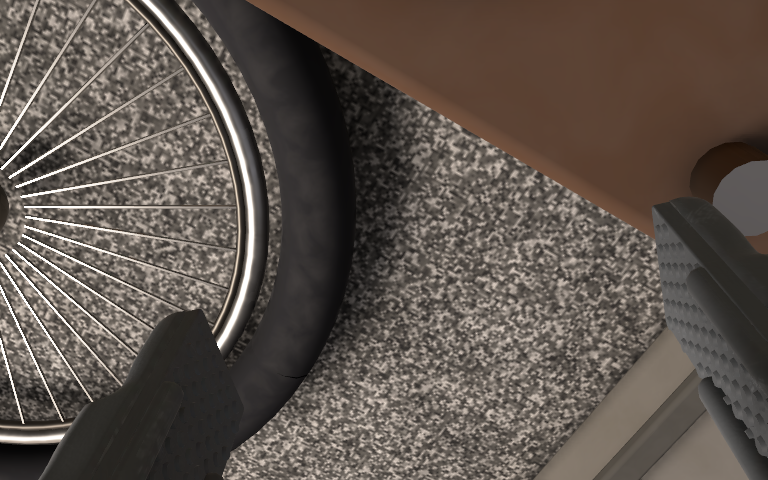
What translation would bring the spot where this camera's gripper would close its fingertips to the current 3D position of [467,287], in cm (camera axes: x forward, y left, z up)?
(101.2, -12.6, -6.2)

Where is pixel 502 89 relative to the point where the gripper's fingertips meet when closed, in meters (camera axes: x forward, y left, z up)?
(0.101, -0.032, 0.070)

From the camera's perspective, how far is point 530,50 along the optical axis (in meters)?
0.25

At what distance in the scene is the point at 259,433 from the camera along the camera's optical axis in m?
1.30

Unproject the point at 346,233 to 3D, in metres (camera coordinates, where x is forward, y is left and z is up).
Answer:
(1.031, 0.054, 0.009)

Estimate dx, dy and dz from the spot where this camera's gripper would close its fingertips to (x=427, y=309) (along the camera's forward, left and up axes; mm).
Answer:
(1032, -62, -100)

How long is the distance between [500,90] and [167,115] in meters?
0.90

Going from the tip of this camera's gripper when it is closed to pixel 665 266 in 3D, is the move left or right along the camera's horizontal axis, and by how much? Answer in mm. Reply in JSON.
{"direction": "right", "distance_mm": 44}

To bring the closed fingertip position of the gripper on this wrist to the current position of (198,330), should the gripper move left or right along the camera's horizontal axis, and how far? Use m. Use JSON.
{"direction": "left", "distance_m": 0.049}

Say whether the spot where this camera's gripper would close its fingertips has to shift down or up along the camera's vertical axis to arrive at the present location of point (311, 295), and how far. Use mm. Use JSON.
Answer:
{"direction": "down", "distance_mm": 66}

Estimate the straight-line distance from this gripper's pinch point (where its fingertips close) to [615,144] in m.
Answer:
0.14

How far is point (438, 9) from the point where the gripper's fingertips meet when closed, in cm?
13.1

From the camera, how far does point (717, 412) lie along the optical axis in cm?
11.8

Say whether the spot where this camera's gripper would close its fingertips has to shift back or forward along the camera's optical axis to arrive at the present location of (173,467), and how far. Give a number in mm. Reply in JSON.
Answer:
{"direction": "back", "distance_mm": 27}

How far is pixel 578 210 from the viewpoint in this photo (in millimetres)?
1102

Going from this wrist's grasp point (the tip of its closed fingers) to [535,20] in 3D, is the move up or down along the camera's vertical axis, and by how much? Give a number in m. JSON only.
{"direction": "up", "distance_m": 0.091}

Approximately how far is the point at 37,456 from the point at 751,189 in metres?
1.30

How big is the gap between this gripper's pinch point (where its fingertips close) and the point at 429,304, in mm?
1034

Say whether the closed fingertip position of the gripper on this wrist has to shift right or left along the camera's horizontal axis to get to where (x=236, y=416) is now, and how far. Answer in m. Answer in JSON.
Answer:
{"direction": "left", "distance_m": 0.043}

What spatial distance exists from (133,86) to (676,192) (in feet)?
3.08
